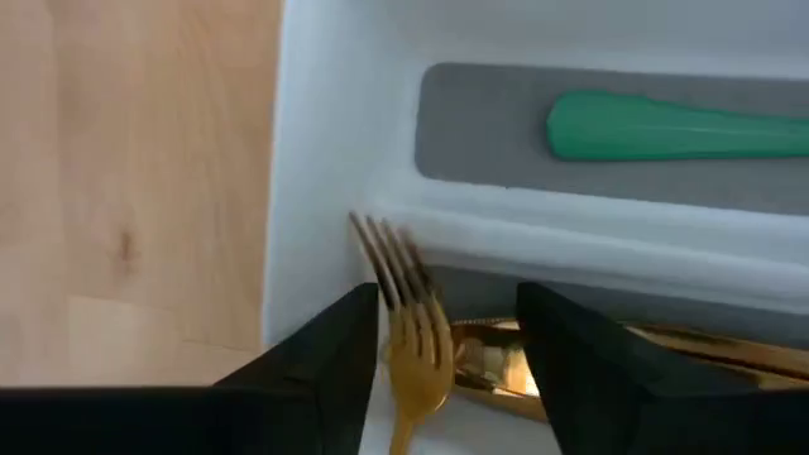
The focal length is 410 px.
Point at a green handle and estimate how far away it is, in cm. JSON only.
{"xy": [683, 127], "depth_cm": 10.0}
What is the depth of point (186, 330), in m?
0.135
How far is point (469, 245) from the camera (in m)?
0.108
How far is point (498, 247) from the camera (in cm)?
10.6
